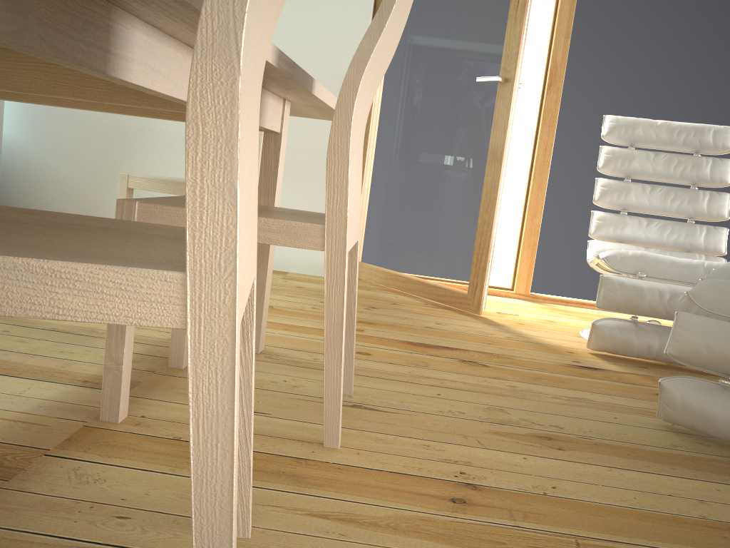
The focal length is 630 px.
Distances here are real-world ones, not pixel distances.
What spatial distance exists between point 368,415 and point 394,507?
15.7 inches

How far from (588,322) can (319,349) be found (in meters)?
1.57

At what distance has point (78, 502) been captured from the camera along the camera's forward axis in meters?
0.95

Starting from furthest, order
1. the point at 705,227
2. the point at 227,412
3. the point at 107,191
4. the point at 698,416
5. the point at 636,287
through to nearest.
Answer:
the point at 107,191
the point at 705,227
the point at 636,287
the point at 698,416
the point at 227,412

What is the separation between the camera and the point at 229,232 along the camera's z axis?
0.53 metres

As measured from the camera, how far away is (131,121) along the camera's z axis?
328 centimetres

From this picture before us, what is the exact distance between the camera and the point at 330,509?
3.36 ft

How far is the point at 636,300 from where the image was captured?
2203mm

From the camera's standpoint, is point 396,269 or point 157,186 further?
point 396,269

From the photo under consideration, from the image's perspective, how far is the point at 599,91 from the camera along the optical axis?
3.24 metres

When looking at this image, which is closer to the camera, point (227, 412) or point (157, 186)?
point (227, 412)

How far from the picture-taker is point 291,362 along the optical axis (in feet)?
5.83

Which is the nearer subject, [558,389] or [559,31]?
[558,389]

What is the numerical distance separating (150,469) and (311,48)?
8.28 feet

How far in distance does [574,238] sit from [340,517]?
2648 mm

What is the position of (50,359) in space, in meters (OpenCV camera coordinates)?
(-0.77, 0.26, 1.55)

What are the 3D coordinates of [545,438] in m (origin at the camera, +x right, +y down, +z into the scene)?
(0.41, 0.42, 1.45)

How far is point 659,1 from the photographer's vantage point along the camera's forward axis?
318 centimetres

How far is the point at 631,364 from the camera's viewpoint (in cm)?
225

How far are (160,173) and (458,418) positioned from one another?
236cm

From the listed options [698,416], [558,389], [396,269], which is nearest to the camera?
[698,416]

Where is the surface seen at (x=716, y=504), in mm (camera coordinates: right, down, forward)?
(680, 481, 1221)

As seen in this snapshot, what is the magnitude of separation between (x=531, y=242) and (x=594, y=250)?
1.95 ft
